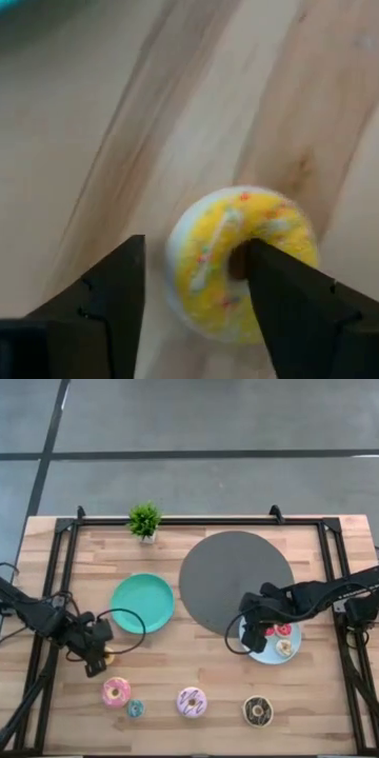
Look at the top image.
<question>Could you tell me how far to the left or right the yellow donut near <243, 263> is from the fingers (centimetres)?</question>
<answer>1.3 to the right</answer>
<question>what is distance of the yellow donut near <243, 263> to the camera
[centimetres]</question>
<answer>10.6</answer>
